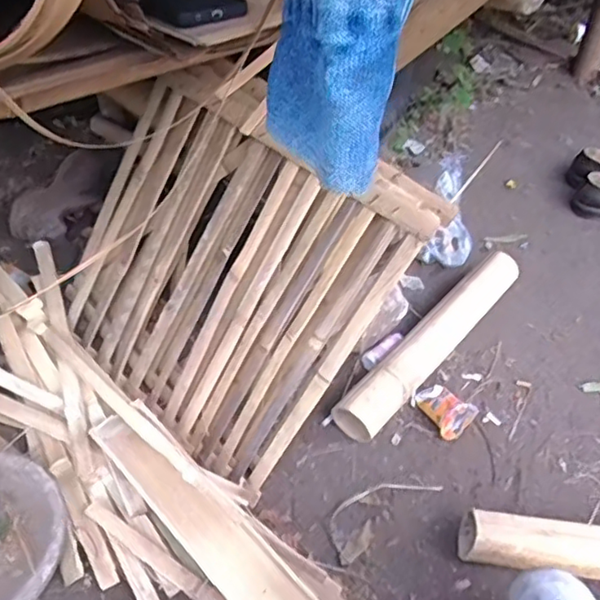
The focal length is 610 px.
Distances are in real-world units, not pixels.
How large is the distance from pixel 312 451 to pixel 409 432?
0.533 ft

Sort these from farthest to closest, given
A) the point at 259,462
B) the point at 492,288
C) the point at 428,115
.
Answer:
1. the point at 428,115
2. the point at 492,288
3. the point at 259,462

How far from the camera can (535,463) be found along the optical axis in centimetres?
98.2

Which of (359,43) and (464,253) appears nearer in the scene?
(359,43)

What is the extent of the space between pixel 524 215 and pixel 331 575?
2.887ft

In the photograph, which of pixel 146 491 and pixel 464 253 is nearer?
pixel 146 491

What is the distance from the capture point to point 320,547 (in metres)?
0.869

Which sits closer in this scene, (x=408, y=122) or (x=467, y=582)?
(x=467, y=582)

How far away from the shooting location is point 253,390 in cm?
88.4

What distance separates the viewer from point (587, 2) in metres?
1.947

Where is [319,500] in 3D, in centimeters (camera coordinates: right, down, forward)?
(2.9, 30.3, 92.0)

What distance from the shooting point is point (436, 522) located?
896 mm

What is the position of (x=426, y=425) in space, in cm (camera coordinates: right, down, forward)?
(20.9, 20.6, 100.4)

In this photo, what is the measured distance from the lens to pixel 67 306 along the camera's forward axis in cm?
108.3

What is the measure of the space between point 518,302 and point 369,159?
101.8 centimetres

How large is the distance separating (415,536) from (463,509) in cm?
9.4

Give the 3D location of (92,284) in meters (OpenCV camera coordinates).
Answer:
(-0.361, -0.028, 1.059)

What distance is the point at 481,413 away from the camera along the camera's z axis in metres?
1.028

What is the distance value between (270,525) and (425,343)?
15.57 inches

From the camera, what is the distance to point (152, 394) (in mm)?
972

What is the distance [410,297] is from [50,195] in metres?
0.723

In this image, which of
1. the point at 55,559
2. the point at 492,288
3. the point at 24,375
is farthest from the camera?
the point at 492,288

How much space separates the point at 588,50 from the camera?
1670 millimetres
